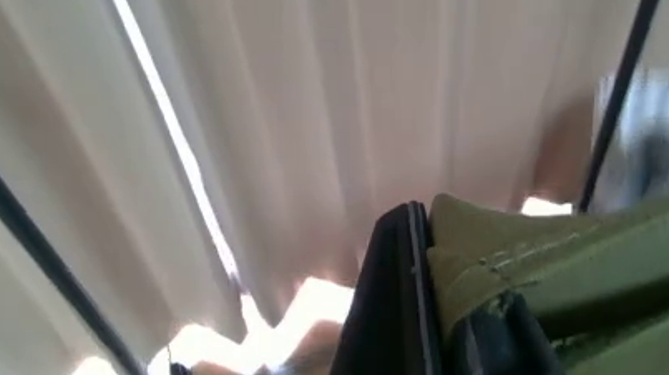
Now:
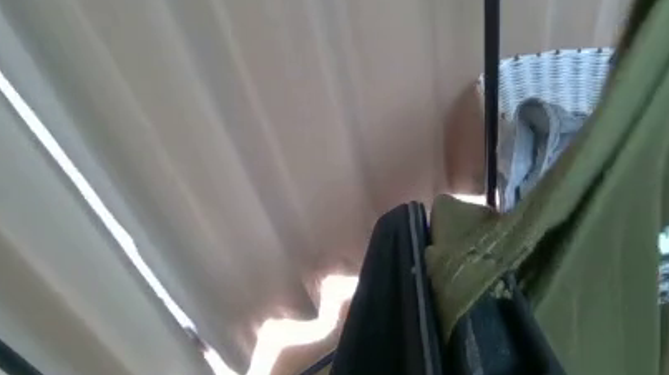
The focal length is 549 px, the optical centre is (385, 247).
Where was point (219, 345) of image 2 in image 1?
[257, 291]
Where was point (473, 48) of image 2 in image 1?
[601, 56]
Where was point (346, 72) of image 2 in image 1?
[460, 49]
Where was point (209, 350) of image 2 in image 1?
[246, 294]
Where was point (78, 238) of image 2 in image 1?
[148, 155]
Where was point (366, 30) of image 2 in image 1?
[493, 9]
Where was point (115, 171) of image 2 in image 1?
[200, 96]
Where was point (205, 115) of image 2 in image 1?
[304, 60]
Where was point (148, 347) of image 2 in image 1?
[189, 280]
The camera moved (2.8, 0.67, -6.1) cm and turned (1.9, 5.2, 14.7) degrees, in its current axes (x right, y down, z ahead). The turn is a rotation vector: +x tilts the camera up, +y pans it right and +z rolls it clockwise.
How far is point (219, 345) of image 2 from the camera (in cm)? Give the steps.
In image 1: (257, 291)
Lens distortion: small
Without the rotation = (257, 291) rotated by (-1.9, -5.2, -14.7) degrees = (221, 349)
Disparity in y = 349 − 345 = 4 px, too small to triangulate
Estimated depth ≈ 113.2 cm
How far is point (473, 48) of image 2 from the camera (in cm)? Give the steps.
In image 1: (601, 56)
Lens distortion: small
Without the rotation = (601, 56) rotated by (-1.9, -5.2, -14.7) degrees = (493, 40)
Disparity in x = 493 − 473 = 20 px
Pixels from centre = 493 − 385 = 108 px
Depth = (focal length × move right − pixels from centre × move ahead) / disparity = (549 × 2.8 − 108 × (-6.1)) / 20 = (1537.2 − (-658.8)) / 20 = 2196 / 20 = 109.8 cm
